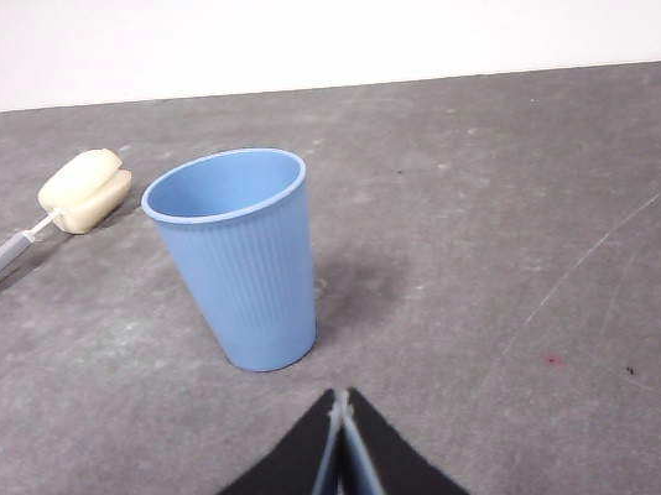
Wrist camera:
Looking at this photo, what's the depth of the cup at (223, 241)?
around 24.8 cm
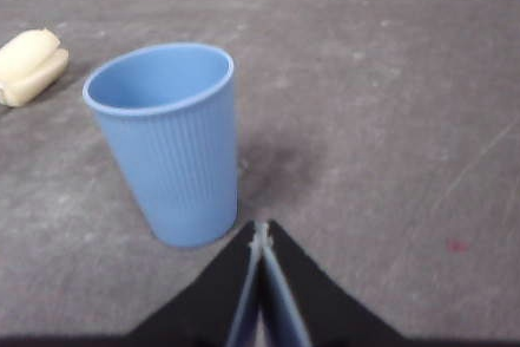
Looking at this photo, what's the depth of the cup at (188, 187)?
around 28.8 cm
